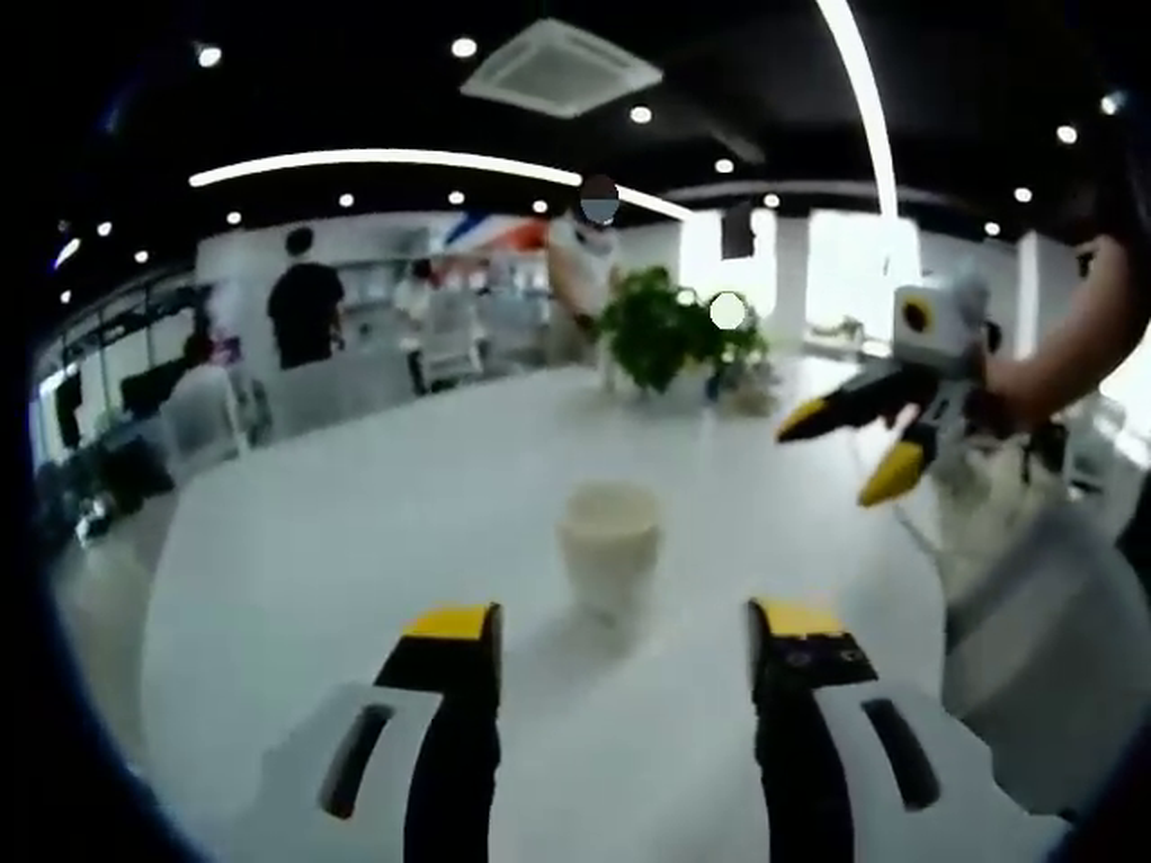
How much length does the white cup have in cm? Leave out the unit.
9.7
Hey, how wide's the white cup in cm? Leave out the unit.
6.1
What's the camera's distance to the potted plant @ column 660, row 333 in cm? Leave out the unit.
74.9
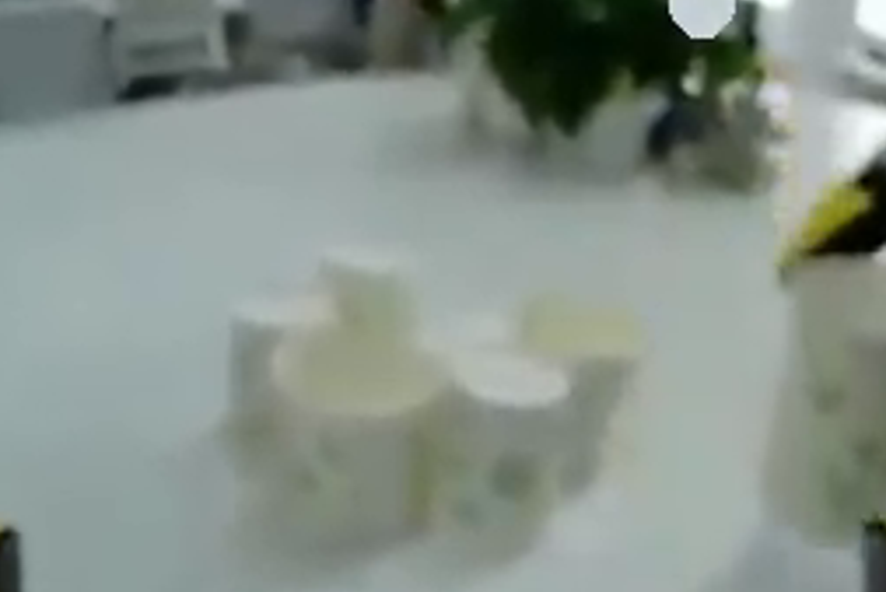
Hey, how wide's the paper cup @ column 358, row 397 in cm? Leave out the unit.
6.1
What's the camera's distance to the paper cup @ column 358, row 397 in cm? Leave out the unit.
29.7
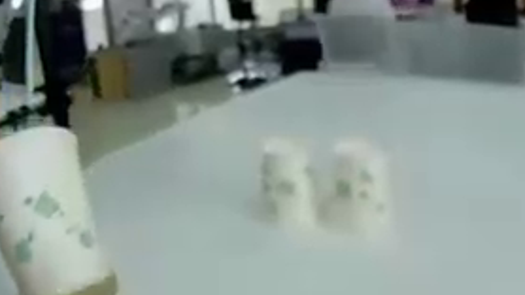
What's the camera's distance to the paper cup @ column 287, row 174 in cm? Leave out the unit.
40.8
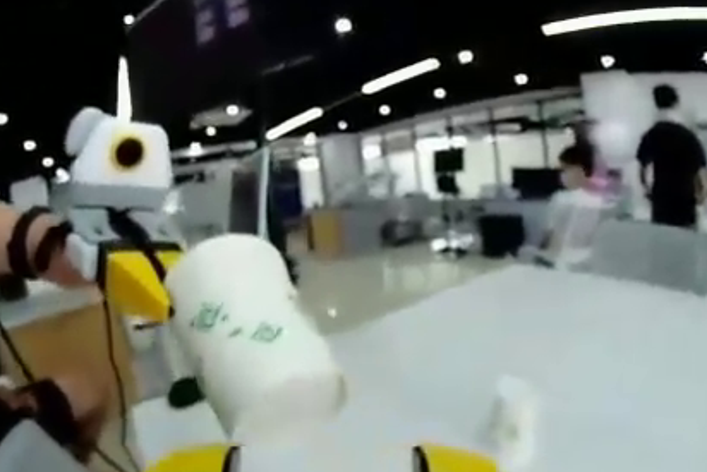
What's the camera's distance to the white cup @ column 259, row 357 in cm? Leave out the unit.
13.5
